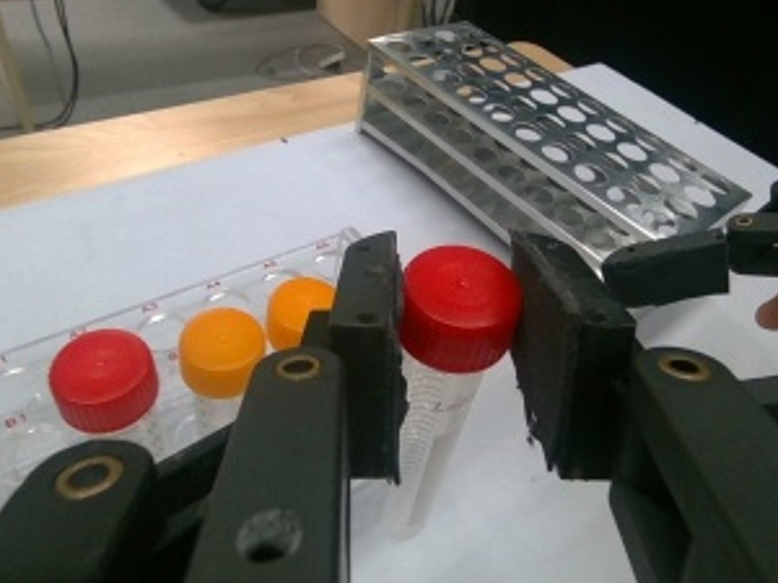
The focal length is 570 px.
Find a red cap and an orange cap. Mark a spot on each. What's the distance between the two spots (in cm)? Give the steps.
Red cap: pixel (462, 299), depth ≈ 9.9 cm
Orange cap: pixel (224, 343), depth ≈ 13.7 cm
Gap in the image plane ≈ 5.5 cm
Depth gap = 13.7 − 9.9 = 3.8 cm
Distance = √(gap in the image plane² + depth gap²) = √(5.5² + 3.8²) = 6.7 cm
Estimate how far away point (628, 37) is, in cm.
116.0
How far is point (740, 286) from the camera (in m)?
0.39
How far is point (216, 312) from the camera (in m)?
0.14
